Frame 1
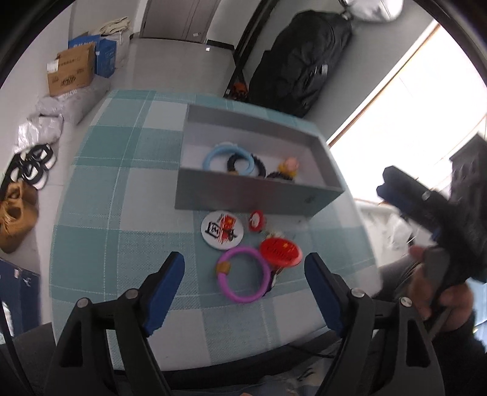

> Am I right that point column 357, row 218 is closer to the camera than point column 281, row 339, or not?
no
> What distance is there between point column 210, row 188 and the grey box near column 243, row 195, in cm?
I get 3.2 centimetres.
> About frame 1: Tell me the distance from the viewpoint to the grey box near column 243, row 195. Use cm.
Its depth is about 17.1 centimetres.
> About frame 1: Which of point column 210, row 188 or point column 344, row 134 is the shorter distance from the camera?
Point column 210, row 188, I think.
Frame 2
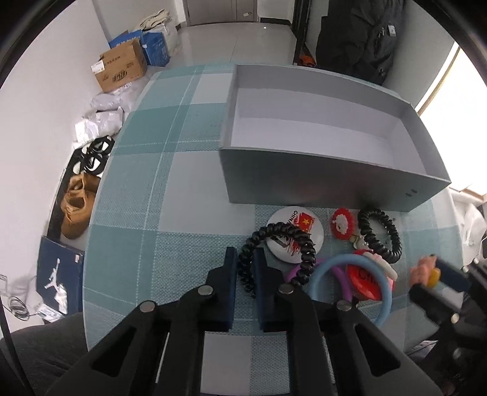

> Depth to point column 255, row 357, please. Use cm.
I'd say 9.8 centimetres.
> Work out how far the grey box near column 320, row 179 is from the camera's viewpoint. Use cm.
Estimated at 10.0 centimetres.
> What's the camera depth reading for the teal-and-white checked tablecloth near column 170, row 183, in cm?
About 14.6 centimetres.
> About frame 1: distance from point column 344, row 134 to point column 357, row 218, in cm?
The distance is about 29.7 centimetres.
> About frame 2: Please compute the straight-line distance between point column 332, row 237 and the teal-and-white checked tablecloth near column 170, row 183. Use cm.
Close to 13.5 centimetres.
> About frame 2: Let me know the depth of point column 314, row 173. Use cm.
Maybe 9.4 centimetres.
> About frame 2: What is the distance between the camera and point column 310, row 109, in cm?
I'd estimate 15.3 centimetres.
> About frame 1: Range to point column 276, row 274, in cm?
16.6 centimetres.
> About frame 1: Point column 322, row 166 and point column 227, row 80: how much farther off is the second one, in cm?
Point column 227, row 80 is 99.6 centimetres farther back.
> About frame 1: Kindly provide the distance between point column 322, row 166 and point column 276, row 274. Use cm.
Straight line: 15.3 centimetres.
